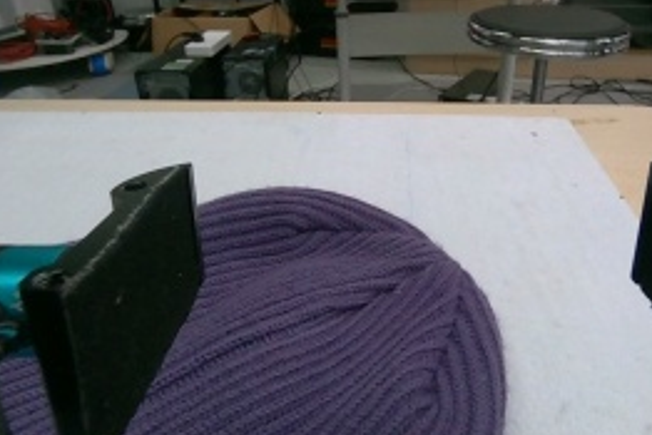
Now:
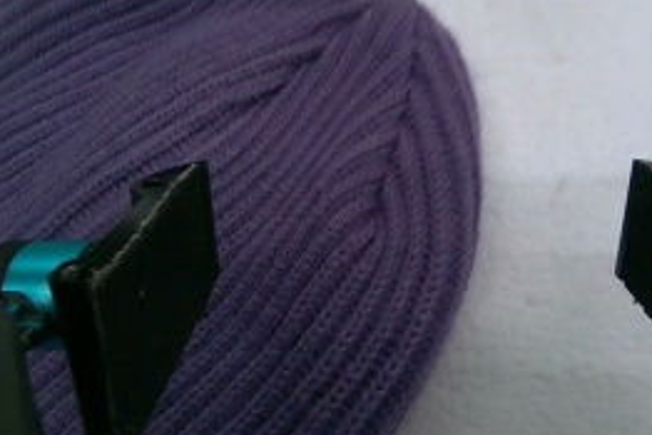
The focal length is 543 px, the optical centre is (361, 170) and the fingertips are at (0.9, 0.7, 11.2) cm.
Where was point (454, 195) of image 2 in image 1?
[487, 388]
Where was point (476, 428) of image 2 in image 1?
out of view
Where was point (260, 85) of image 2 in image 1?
[351, 300]
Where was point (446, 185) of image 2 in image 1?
[482, 380]
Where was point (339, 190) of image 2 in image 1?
[406, 371]
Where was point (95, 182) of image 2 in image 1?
[229, 341]
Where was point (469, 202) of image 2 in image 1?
[498, 395]
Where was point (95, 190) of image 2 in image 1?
[228, 345]
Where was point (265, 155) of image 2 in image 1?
[350, 345]
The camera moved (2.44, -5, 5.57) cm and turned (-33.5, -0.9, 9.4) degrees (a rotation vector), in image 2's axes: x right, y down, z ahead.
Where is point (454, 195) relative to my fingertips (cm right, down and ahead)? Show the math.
Match in image 1: (487, 388)
Lens distortion: small
Corrected for the turn = (487, 388) rotated by (33.5, 0.9, -9.4) degrees = (497, 37)
Parallax in y = 37 - 195 = -158 px
Pixels from centre = 37 - 170 = -133 px
Depth = (focal length * move down - pixels from centre * move ahead) / parallax = (543 * (-5) - (-133) * 5.57) / (-158) = (-2715 - (-740.81)) / (-158) = -1974.19 / (-158) = 12.5 cm
Right of the camera = (x - centre x) * depth / focal length = (454 - 361) * 12.5 / 543 = 2.1 cm
Down from the camera = (y - centre y) * depth / focal length = (195 - 170) * 12.5 / 543 = 0.6 cm
Offset = (right, down, depth) - fingertips = (2.1, 0.6, 12.5) - (0.9, 0.7, 11.2) = (1.2, -0.1, 1.3) cm
Would the fingertips close on that exact spot? maybe
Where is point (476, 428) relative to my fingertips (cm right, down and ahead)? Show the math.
Match in image 1: out of view, so can't triangulate
Estimated depth: about 11.9 cm
Right of the camera = (x - centre x) * depth / focal length = (476 - 361) * 11.9 / 543 = 2.5 cm
Down from the camera = (y - centre y) * depth / focal length = (428 - 170) * 11.9 / 543 = 5.7 cm
Offset = (right, down, depth) - fingertips = (2.5, 5.7, 11.9) - (0.9, 0.7, 11.2) = (1.6, 5.0, 0.7) cm
Would the fingertips close on that exact spot? no
